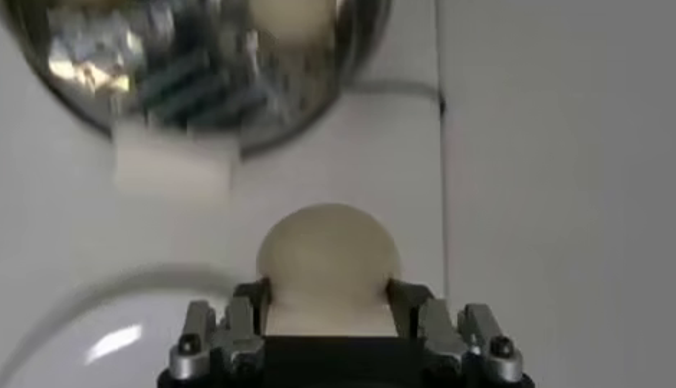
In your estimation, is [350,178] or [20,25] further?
[350,178]

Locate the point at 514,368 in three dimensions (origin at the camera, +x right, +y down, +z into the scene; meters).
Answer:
(0.054, 0.054, 0.151)

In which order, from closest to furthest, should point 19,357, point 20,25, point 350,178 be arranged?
point 20,25, point 19,357, point 350,178

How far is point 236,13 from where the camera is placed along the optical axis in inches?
15.77

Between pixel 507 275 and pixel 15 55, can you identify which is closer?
pixel 15 55

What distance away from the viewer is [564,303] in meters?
0.61

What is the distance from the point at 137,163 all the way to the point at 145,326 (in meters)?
0.21

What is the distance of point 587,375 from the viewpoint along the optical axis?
0.60 m

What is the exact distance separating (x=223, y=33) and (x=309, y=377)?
1.073 ft

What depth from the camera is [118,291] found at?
46.1 cm

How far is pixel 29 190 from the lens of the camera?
451mm

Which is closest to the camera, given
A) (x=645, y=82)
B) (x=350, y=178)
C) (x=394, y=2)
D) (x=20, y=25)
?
(x=20, y=25)

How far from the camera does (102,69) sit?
0.36 m

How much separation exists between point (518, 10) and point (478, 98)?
153 millimetres

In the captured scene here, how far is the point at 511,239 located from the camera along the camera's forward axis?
600mm

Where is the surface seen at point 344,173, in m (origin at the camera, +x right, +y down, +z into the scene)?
(0.007, -0.025, 0.561)

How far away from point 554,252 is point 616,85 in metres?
0.27

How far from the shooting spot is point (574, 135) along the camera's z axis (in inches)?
25.85

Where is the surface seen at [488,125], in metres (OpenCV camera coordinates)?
(0.193, -0.088, 0.618)

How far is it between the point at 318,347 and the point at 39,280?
39.7cm

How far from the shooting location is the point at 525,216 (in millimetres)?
612

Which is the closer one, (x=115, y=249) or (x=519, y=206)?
(x=115, y=249)

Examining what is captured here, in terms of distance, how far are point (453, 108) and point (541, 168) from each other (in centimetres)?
14.2
